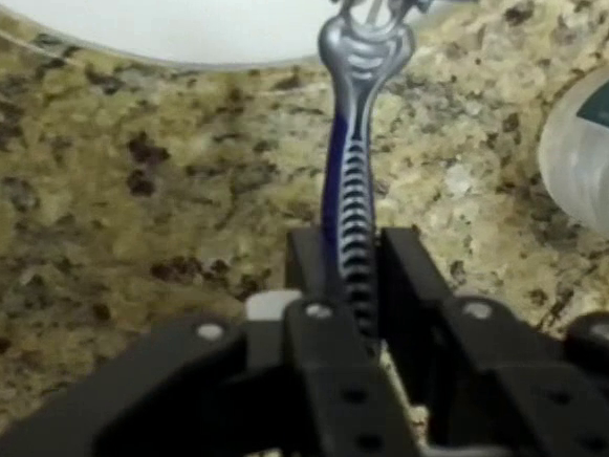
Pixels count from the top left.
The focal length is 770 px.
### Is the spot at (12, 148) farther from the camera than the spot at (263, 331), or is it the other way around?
the spot at (12, 148)

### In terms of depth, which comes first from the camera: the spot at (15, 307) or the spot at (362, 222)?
the spot at (362, 222)

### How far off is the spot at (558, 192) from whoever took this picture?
roughly 26.6 cm

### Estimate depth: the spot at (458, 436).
roughly 13.3 cm

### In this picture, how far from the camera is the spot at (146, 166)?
roughly 23.9 cm

